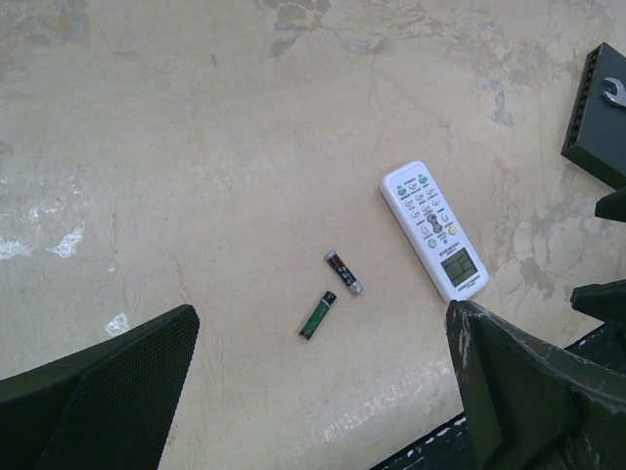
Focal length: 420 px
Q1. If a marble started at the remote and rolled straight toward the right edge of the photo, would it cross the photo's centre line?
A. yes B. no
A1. B

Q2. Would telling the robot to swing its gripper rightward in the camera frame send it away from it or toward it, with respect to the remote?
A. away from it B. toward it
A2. B

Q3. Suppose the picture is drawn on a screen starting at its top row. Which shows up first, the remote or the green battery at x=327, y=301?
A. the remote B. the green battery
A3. A

